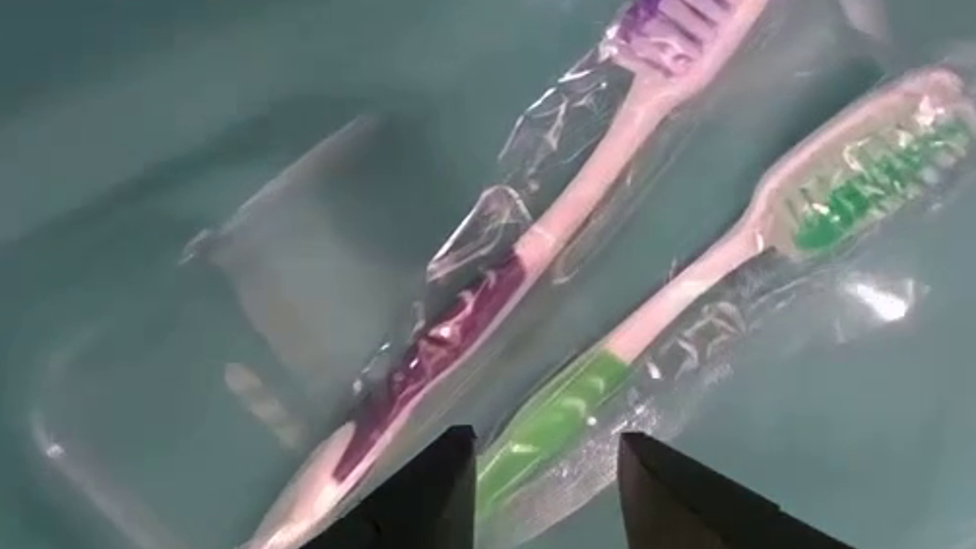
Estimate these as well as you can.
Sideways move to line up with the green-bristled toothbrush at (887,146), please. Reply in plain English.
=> Measured left/right from the fingertips, the green-bristled toothbrush at (887,146) sits 5.3 cm to the right.
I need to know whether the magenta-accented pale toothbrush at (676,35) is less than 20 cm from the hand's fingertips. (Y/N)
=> Y
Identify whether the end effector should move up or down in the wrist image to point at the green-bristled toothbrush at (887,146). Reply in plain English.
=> To point straight at the green-bristled toothbrush at (887,146), the robot's hand shifts in its camera picture up.
